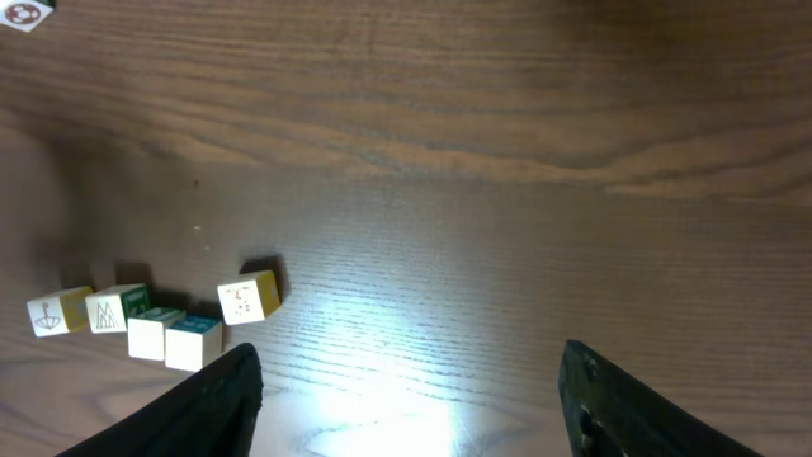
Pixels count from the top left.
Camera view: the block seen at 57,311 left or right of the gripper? left
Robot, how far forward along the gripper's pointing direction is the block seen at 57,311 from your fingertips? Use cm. 18.6 centimetres
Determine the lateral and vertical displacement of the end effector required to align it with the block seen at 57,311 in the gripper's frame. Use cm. 26.8 centimetres left, 12.0 centimetres down
